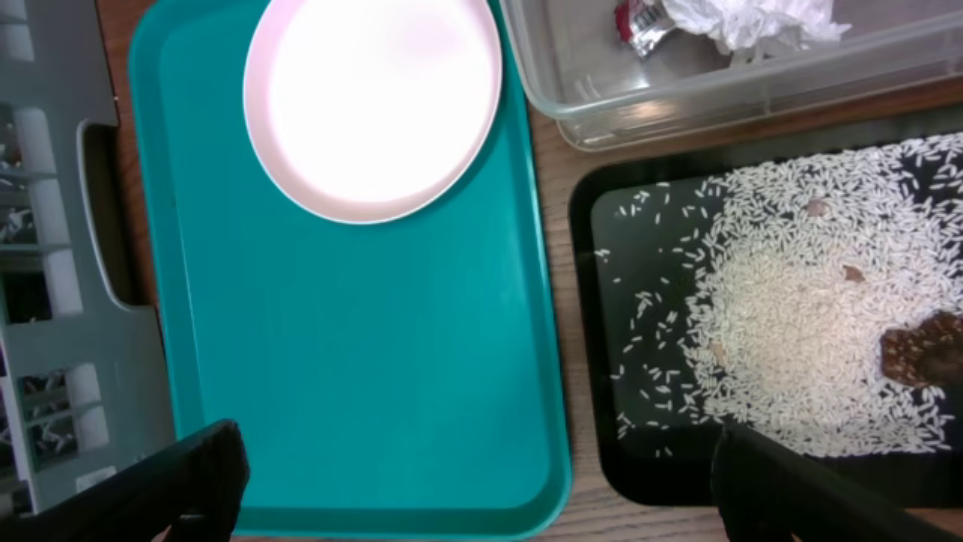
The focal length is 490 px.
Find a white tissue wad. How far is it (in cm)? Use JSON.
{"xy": [760, 29], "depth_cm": 21.9}
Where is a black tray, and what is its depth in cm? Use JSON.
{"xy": [664, 481], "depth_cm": 29.6}
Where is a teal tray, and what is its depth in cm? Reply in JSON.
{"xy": [358, 336], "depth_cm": 35.0}
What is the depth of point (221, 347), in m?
0.382
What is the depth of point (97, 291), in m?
0.364
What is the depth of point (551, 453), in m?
0.314
